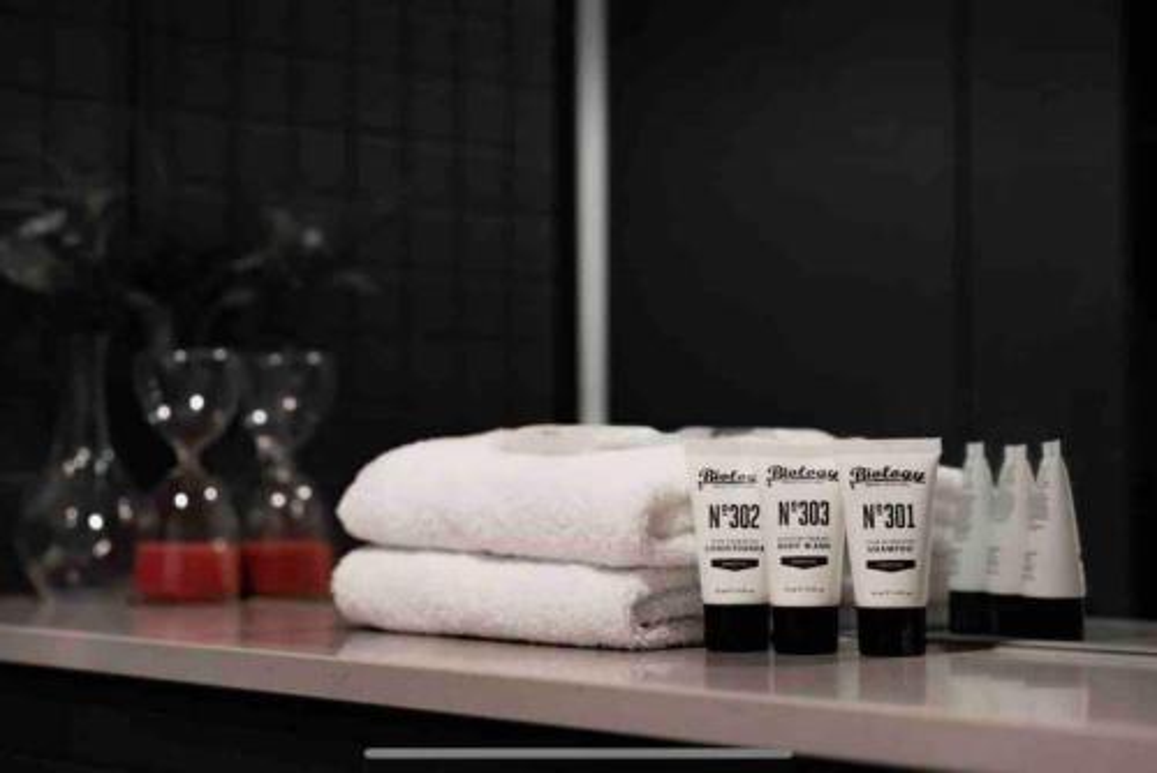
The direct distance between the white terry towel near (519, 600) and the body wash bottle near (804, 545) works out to 0.17 m.
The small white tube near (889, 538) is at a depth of 1.62 m.
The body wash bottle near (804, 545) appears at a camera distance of 1.64 m.
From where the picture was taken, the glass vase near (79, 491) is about 2.19 m away.
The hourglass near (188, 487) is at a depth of 2.14 m.
